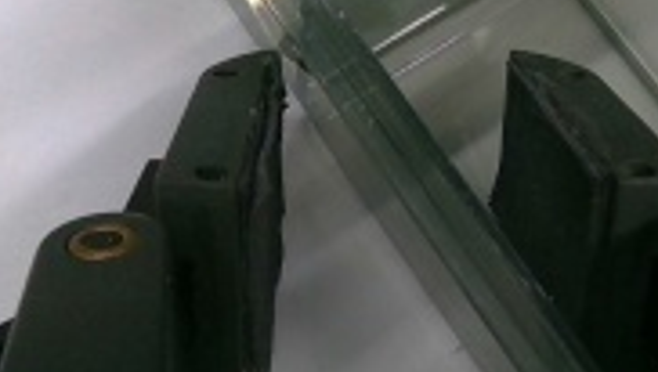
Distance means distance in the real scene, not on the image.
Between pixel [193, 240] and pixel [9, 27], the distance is 6 centimetres.
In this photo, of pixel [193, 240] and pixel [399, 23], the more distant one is pixel [399, 23].
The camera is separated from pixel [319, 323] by 11 centimetres.
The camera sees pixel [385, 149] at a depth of 7 centimetres.
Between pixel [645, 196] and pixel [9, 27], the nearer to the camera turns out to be pixel [645, 196].
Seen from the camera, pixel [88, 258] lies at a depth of 6 centimetres.
